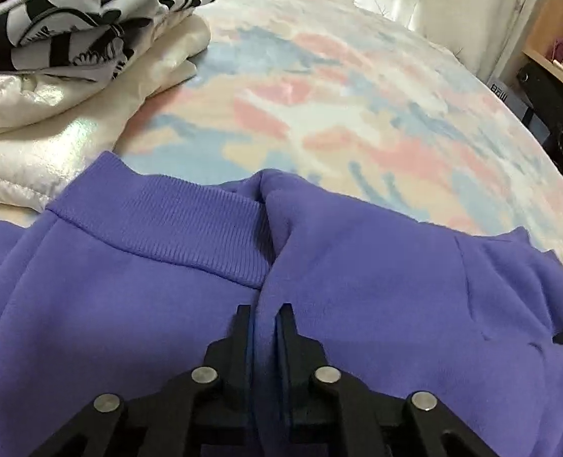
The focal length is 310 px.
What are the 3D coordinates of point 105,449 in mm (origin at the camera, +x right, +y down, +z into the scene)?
(-36, 47, 45)

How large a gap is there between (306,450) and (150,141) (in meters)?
0.211

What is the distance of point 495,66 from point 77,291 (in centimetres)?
141.6

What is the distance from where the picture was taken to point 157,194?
0.472 ft

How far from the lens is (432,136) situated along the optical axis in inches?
13.52

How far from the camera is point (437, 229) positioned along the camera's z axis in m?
0.169

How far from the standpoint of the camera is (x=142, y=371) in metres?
0.095

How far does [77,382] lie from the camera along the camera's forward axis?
8.5 centimetres

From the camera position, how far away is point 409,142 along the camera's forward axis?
30.9cm

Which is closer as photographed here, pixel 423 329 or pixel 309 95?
pixel 423 329

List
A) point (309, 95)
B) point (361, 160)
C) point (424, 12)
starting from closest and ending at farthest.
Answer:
point (361, 160)
point (309, 95)
point (424, 12)

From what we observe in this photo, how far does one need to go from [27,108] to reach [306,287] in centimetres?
17.1

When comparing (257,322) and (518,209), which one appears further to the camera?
(518,209)

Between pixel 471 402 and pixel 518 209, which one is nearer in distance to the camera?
pixel 471 402

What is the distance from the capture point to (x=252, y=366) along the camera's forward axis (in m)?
0.099

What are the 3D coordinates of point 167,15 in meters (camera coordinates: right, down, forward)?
(-0.082, -0.162, 0.184)

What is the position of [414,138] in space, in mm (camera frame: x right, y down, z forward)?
(150, -101, 319)

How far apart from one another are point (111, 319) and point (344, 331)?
9.4 centimetres

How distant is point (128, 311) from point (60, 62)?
134mm

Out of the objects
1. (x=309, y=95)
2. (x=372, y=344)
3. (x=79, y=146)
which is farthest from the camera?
(x=309, y=95)

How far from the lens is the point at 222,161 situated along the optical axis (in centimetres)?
21.2

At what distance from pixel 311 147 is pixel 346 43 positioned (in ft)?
1.158

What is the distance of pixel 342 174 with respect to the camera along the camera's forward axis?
23.9 cm
